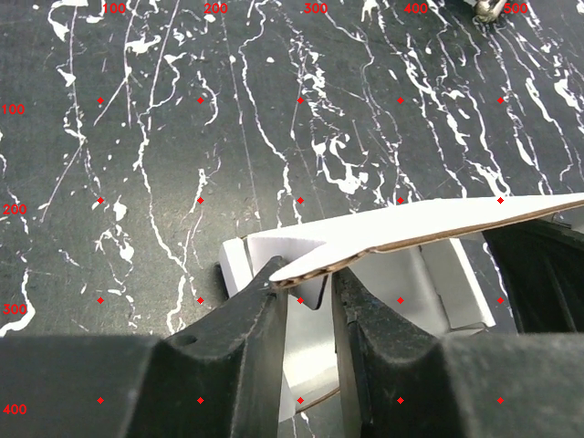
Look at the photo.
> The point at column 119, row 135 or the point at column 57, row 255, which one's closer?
The point at column 57, row 255.
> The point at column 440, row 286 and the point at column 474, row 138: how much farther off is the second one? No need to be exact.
About 92 mm.
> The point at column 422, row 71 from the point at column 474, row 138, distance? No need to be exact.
About 71 mm.
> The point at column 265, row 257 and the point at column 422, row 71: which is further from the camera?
The point at column 422, row 71.
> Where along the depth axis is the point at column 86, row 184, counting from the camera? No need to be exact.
About 199 mm.
